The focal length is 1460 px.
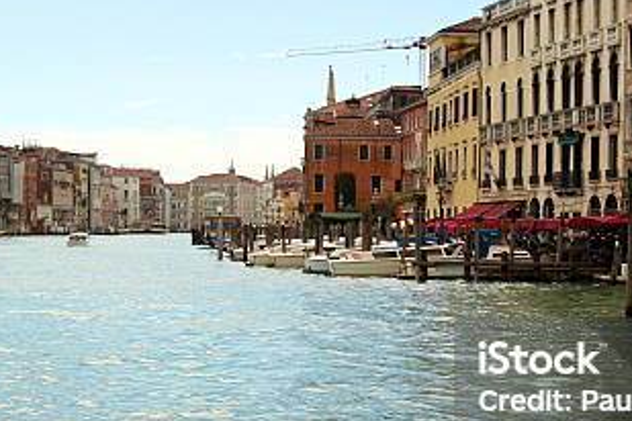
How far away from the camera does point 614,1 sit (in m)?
52.2

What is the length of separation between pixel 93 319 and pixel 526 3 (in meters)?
33.4

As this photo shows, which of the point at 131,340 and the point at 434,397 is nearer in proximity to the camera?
the point at 434,397

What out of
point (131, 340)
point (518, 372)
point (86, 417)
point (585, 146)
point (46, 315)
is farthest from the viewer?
point (585, 146)

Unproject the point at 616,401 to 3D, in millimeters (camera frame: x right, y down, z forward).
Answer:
(3615, 2299, 17400)

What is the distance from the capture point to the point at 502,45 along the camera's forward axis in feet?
210

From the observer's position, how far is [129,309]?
3664 centimetres

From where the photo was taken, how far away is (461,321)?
29.9 m

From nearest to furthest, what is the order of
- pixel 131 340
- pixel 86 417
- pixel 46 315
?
pixel 86 417, pixel 131 340, pixel 46 315

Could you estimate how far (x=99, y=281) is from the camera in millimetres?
55364

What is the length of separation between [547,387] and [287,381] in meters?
3.49

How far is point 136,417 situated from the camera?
52.8 ft

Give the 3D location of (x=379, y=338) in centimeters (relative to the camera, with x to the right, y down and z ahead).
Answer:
(115, 231, 2627)

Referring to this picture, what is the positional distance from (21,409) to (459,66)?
58557 mm

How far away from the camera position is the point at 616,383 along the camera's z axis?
1928 cm

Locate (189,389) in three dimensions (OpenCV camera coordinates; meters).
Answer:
(-1.64, 2.31, 18.77)

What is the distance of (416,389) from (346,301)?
20252 mm

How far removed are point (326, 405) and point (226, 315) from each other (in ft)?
54.7

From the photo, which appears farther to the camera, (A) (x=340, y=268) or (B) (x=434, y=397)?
(A) (x=340, y=268)

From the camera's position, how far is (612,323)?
28646mm

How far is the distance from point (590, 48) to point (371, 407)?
39.3 m

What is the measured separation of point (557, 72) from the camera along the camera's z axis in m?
57.5
